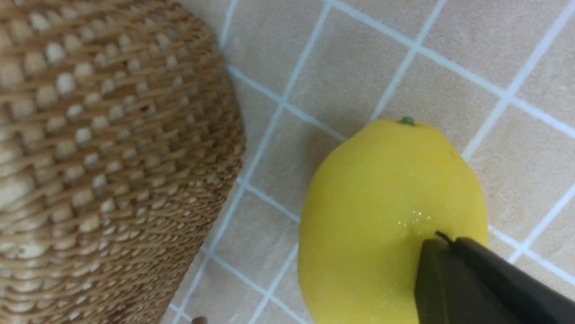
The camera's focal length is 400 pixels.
**Which is more close to camera, the wicker basket at (112, 158) or the spot at (476, 50)?
a: the wicker basket at (112, 158)
b: the spot at (476, 50)**
a

**Which is more close to camera, the lemon at (386, 202) or the spot at (330, 43)?
a: the spot at (330, 43)
b: the lemon at (386, 202)**
b

**Which is more close to camera, the spot at (290, 280) or the spot at (155, 186)?
a: the spot at (290, 280)
b: the spot at (155, 186)**
b

